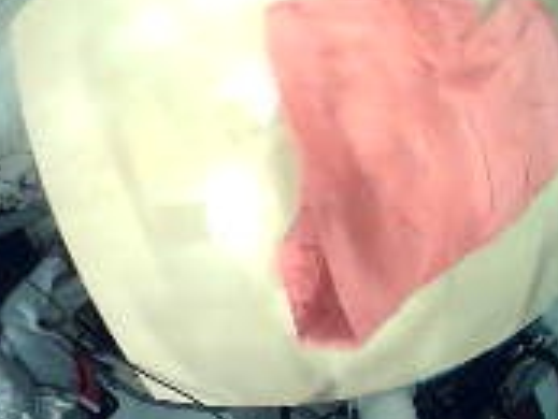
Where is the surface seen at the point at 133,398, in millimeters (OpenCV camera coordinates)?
(-1074, 1603, 1431)

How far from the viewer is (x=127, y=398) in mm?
1453

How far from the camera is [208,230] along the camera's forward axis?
0.847 ft

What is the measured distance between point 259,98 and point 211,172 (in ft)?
0.292

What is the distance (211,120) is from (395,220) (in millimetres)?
187

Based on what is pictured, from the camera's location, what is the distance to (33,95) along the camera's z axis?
206 mm

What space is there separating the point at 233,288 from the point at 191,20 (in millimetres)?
304

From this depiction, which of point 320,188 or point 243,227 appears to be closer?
point 320,188

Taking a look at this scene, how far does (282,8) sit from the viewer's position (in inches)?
6.85

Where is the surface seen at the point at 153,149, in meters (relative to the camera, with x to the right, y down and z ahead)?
(-0.134, -0.066, 0.232)

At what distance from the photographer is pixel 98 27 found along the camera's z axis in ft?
0.610

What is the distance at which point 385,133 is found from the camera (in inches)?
7.51

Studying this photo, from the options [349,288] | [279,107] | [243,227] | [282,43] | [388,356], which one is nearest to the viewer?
[349,288]

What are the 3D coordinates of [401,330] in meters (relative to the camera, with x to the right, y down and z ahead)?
(0.167, 0.156, 0.293)

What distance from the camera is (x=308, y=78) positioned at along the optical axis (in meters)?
0.179

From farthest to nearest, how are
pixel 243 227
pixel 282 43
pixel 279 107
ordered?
pixel 243 227
pixel 279 107
pixel 282 43

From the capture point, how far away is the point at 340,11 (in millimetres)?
175

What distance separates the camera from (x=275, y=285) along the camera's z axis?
0.905 feet

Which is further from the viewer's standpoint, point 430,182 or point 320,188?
point 430,182

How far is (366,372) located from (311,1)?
458mm

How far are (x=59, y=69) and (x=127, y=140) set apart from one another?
158 mm

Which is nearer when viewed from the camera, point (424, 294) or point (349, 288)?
point (349, 288)

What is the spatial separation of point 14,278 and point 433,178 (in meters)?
1.504
